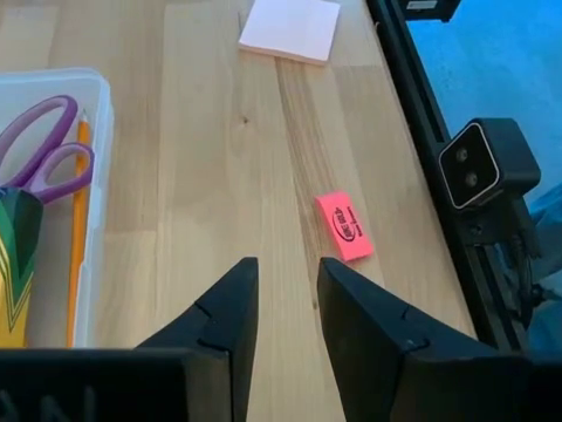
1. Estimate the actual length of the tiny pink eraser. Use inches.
1.8
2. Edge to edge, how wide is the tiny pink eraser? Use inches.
0.8
